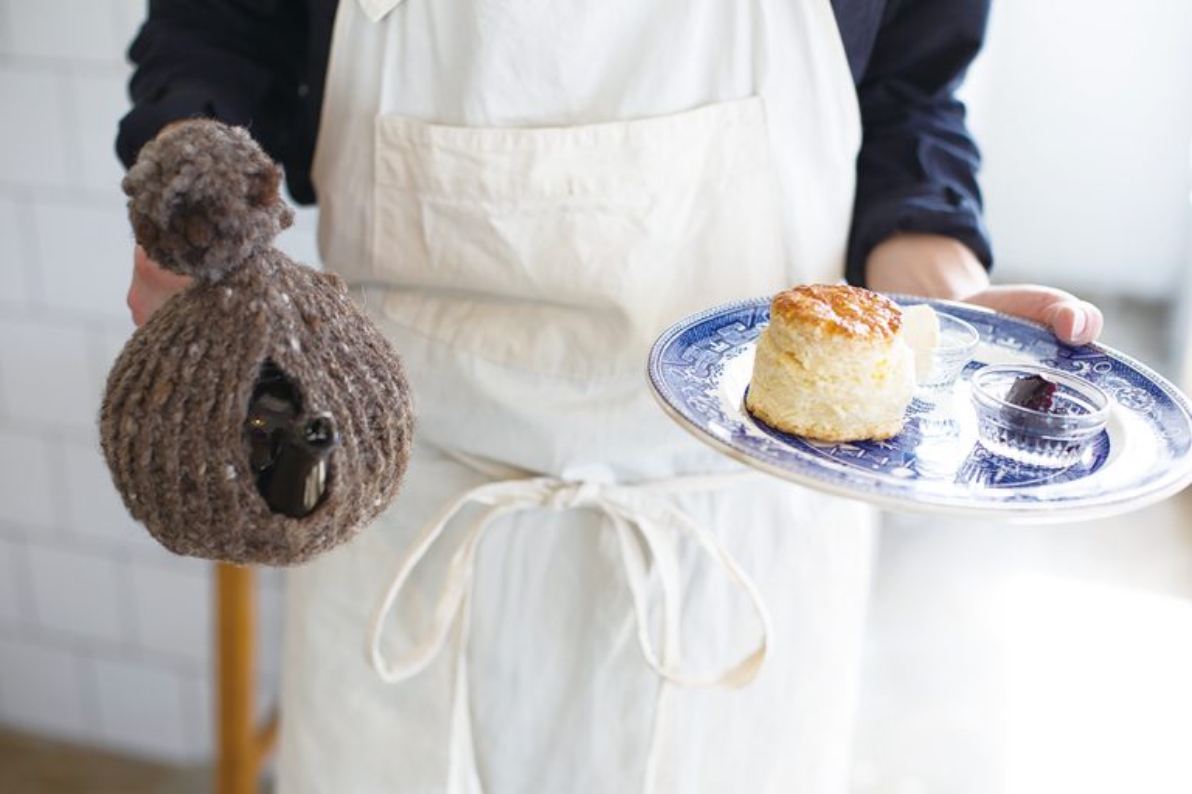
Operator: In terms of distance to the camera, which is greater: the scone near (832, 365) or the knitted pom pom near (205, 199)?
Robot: The scone.
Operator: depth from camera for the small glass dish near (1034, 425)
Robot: 93.1 cm.
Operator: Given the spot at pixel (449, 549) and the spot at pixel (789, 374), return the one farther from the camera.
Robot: The spot at pixel (449, 549).
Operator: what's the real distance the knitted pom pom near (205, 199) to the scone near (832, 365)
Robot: 36.2 cm.
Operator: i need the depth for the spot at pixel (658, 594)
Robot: 113.3 cm.
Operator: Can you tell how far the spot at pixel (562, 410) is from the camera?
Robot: 107.3 cm.
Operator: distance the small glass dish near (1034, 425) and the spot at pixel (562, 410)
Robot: 28.1 cm.
